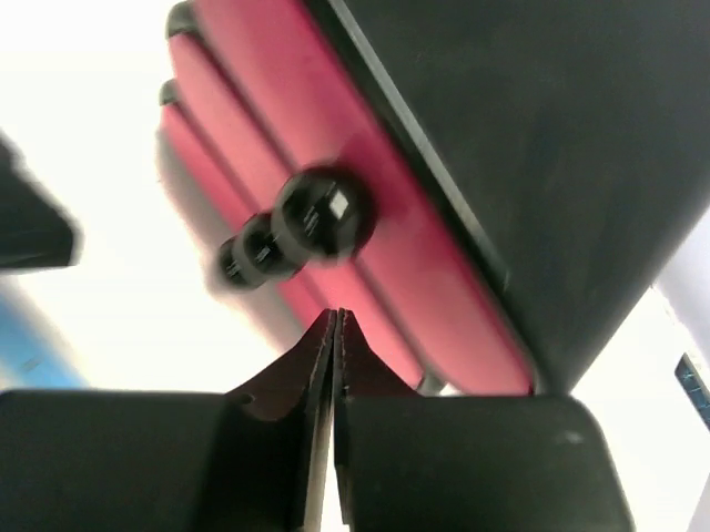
* **estimated depth of point (605, 90):** 144 millimetres
* **point (236, 48) depth estimate:** 139 millimetres
* **closer to camera (point (185, 108) vs point (216, 24)):** point (216, 24)
* **d_depth(point (679, 329), point (243, 170)):** 278 millimetres
* **point (21, 284) depth:** 218 millimetres
* **line length point (185, 108) to point (21, 284):** 124 millimetres
* **point (236, 48) to point (243, 170) straight line:** 62 millimetres
